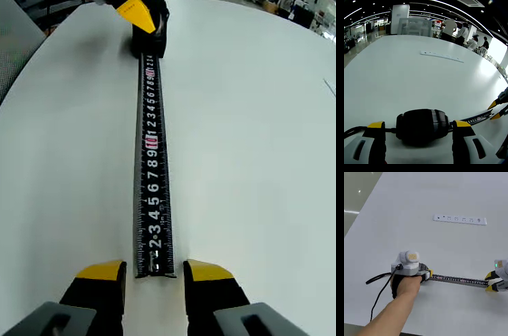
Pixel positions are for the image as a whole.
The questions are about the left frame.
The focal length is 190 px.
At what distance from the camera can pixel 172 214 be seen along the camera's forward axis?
141 millimetres

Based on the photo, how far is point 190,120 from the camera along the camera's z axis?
183 mm

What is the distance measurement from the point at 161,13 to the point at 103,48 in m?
0.110

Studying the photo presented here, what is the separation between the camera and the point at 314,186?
6.31 inches

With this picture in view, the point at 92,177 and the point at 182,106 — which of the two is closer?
the point at 92,177

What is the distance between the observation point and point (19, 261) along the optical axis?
0.368ft

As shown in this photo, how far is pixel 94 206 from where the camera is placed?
0.460 feet

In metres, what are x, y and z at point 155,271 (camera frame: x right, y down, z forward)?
(-0.007, 0.062, 0.105)

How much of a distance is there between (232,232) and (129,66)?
22.2 cm

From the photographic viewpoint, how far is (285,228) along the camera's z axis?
141mm

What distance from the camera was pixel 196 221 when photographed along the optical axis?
0.461 feet

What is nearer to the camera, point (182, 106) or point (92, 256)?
point (92, 256)

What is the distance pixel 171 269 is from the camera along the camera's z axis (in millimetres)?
107

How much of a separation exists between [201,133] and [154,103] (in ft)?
0.171

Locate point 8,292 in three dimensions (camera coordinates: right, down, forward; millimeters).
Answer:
(-136, 110, 97)

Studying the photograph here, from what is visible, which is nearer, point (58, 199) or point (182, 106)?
point (58, 199)

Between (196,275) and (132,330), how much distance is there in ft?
0.244
